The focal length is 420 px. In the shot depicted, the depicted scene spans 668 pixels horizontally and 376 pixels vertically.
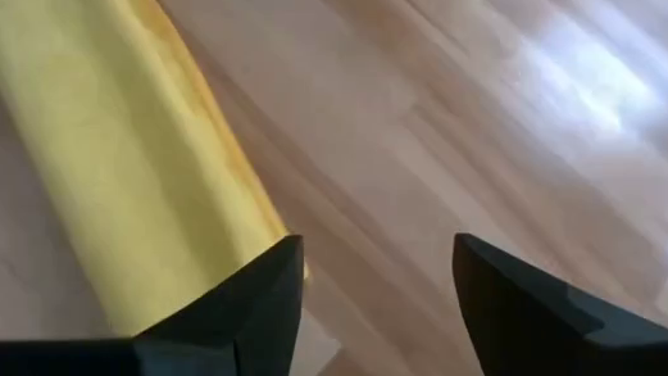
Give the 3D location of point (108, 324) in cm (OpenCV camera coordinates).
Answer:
(-8.9, 5.4, 16.5)

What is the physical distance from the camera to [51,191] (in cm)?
17.2

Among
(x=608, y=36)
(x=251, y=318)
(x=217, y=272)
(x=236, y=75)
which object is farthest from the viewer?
(x=608, y=36)

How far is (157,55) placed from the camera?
0.187 metres

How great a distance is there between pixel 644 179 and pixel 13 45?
342mm

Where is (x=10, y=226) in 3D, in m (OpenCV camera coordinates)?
(-0.131, 0.016, 0.170)

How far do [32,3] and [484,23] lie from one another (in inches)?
9.67

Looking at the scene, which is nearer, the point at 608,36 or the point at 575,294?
the point at 575,294

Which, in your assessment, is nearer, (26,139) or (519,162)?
(26,139)

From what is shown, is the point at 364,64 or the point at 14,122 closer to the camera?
the point at 14,122

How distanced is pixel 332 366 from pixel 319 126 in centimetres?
11.4

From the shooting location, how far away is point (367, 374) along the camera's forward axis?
17.9 cm

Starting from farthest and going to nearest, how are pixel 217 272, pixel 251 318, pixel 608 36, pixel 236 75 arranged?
pixel 608 36, pixel 236 75, pixel 217 272, pixel 251 318

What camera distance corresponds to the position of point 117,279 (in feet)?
0.535

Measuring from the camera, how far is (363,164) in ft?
0.695

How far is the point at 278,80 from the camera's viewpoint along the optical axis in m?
0.219

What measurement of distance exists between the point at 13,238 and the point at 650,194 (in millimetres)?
331

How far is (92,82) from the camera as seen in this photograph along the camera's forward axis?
18.1 cm

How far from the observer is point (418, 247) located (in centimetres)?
20.3

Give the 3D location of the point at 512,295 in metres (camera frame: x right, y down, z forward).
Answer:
(0.032, 0.019, 0.074)

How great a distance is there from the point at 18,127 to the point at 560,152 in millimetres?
277

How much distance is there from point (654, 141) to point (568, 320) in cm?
26.8

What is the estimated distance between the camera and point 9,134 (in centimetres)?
18.2
